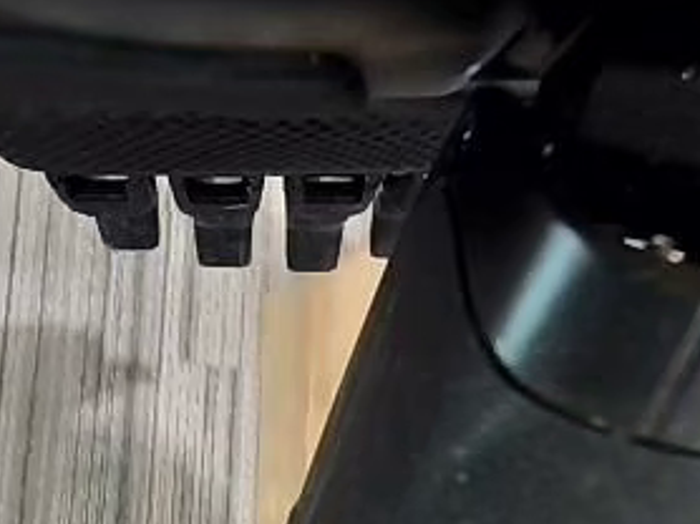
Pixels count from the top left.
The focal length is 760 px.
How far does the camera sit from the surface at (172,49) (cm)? roughly 6.8 centimeters
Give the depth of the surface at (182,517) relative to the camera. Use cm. roughly 54.8 centimeters
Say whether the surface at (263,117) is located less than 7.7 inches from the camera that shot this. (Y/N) Y
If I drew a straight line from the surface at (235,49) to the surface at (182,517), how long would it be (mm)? roughly 537 millimeters
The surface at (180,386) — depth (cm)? roughly 57.0 centimeters
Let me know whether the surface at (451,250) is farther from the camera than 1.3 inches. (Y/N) Y
